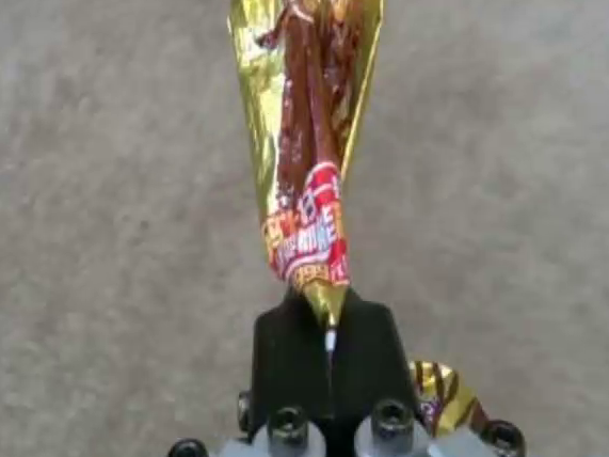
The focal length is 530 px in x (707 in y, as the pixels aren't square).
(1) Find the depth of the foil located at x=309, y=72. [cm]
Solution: roughly 13.8 cm
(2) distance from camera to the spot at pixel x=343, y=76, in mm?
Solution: roughly 143 mm
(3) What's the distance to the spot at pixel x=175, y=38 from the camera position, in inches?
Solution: roughly 11.1 in
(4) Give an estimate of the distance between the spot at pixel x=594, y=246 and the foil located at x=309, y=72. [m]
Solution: roughly 0.153 m
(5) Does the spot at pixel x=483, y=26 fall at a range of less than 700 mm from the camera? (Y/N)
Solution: Y
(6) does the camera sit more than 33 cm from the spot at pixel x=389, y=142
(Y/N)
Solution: N
